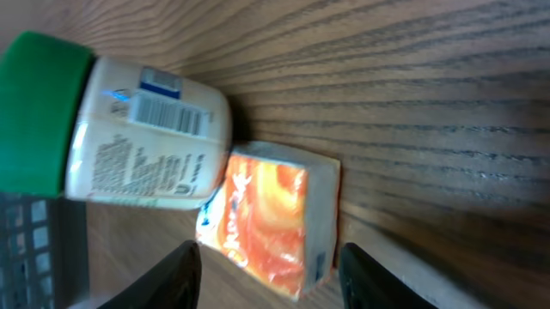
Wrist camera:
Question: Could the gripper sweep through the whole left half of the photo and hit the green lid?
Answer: Yes.

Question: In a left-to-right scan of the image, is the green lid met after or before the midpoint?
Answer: Before.

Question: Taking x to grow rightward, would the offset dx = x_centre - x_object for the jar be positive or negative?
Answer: Positive.

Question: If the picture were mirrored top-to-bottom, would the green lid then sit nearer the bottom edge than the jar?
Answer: Yes.

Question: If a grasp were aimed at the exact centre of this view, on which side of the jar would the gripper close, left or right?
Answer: Right.

